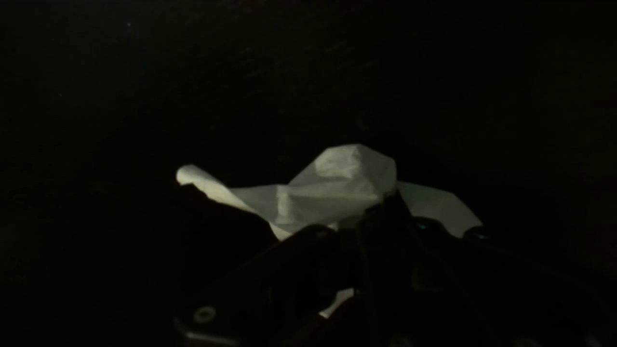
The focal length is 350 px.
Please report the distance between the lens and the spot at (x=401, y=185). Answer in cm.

16.9

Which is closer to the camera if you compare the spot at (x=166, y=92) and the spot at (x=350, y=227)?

spot at (x=350, y=227)

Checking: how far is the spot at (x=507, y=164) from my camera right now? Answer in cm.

17.3

